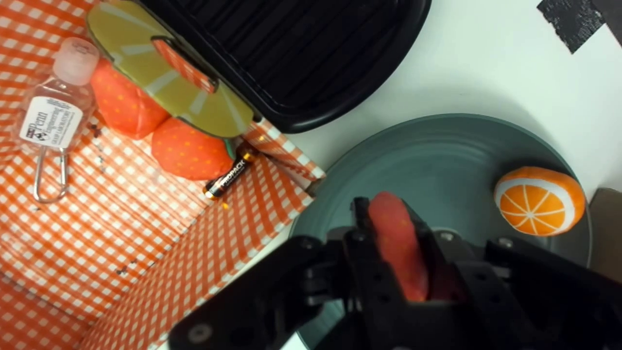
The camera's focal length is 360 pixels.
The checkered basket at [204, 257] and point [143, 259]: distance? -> 10 cm
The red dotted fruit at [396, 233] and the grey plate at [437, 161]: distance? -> 17 cm
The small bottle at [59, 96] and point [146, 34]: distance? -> 10 cm
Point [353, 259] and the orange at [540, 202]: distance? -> 22 cm
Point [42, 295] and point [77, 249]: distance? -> 5 cm
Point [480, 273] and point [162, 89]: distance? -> 14 cm
